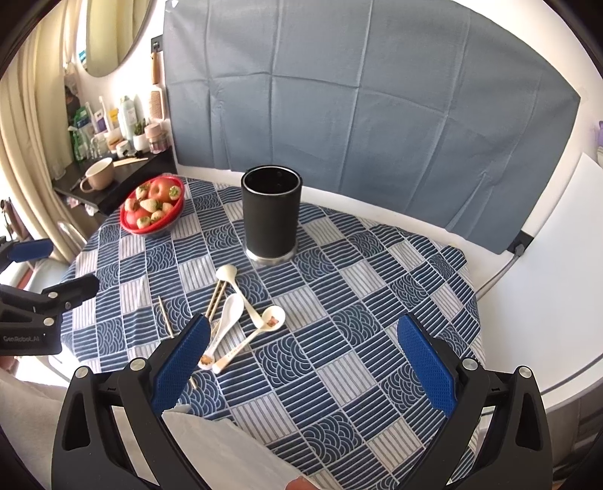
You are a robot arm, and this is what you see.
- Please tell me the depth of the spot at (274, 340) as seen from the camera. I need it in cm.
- 35.8 cm
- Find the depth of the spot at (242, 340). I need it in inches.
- 13.8 in
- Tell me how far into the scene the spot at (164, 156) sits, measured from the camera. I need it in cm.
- 65.3 cm
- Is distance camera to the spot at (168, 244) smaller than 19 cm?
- No
